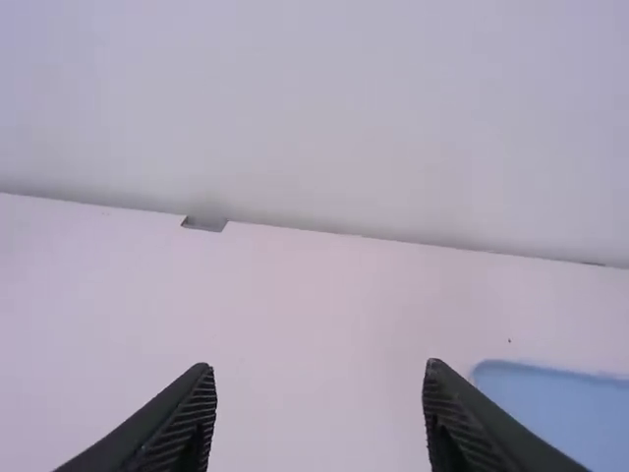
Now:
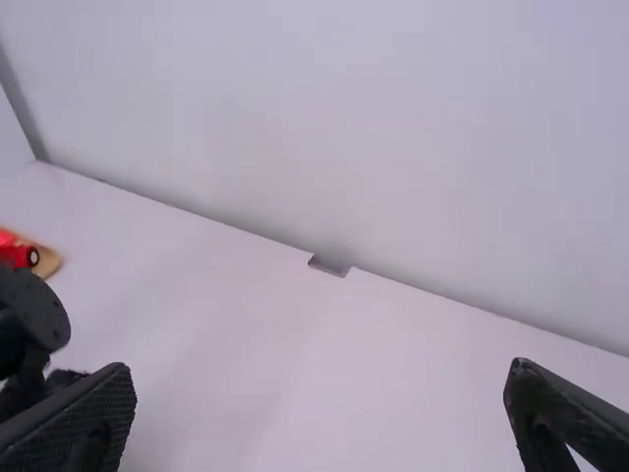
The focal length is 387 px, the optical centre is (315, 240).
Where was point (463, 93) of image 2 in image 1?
[300, 15]
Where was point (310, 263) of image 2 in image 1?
[183, 224]
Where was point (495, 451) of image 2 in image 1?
[386, 351]
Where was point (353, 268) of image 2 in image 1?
[230, 223]
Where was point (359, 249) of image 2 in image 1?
[233, 202]
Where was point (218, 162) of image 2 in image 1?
[56, 131]
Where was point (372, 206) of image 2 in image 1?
[237, 152]
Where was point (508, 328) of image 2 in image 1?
[385, 248]
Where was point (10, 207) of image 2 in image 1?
out of view
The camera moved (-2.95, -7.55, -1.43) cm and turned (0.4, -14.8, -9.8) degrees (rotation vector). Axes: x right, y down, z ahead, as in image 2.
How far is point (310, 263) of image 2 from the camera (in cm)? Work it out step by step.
Match in image 1: (183, 224)
Lens distortion: small
Without the rotation = (183, 224) rotated by (-0.4, 14.8, 9.8) degrees = (291, 215)
Parallax in y = 215 - 263 = -48 px
Pixels from centre = 215 - 240 = -25 px
Depth = (focal length * move down - pixels from centre * move ahead) / parallax = (387 * (-7.55) - (-25) * (-1.43)) / (-48) = (-2921.85 - 35.75) / (-48) = -2957.6 / (-48) = 61.6 cm
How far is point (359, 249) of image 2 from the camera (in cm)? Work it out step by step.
Match in image 1: (233, 202)
Lens distortion: small
Without the rotation = (233, 202) rotated by (-0.4, 14.8, 9.8) degrees = (341, 201)
Parallax in y = 201 - 249 = -48 px
Pixels from centre = 201 - 240 = -39 px
Depth = (focal length * move down - pixels from centre * move ahead) / parallax = (387 * (-7.55) - (-39) * (-1.43)) / (-48) = (-2921.85 - 55.77) / (-48) = -2977.62 / (-48) = 62.0 cm
